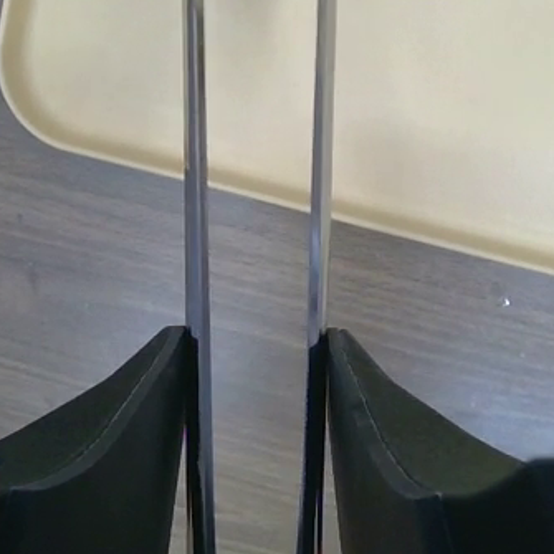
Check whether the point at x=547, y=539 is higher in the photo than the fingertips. No.
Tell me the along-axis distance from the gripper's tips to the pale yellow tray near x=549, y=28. That'd be 142 mm.
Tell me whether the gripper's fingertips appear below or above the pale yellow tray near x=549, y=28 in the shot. In the shot, the gripper's fingertips are below the pale yellow tray near x=549, y=28.
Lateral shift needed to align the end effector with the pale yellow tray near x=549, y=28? Should be 106 mm right.
